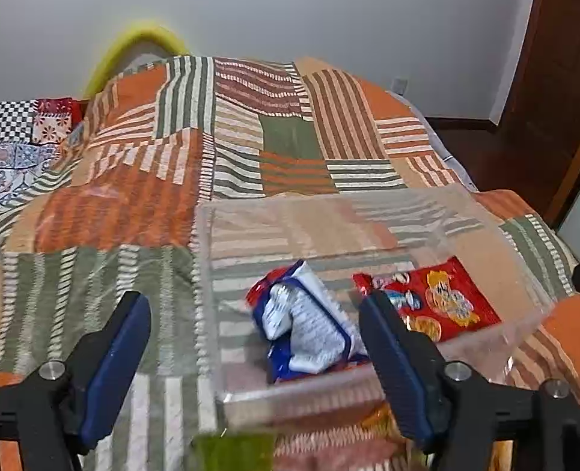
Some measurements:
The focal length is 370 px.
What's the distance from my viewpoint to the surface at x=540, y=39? Approximately 158.6 centimeters.
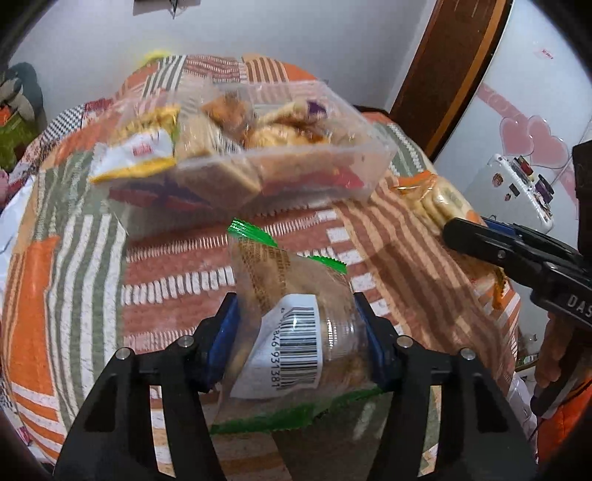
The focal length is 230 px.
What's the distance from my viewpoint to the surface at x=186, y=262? Approximately 16.1 centimeters.
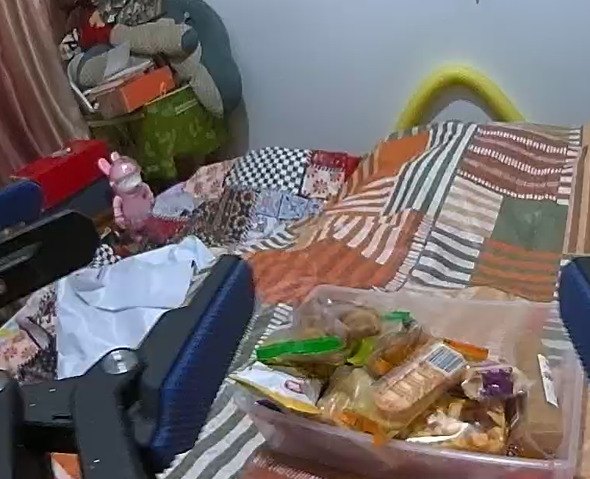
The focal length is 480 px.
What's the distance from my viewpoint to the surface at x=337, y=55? Approximately 172.3 centimeters.
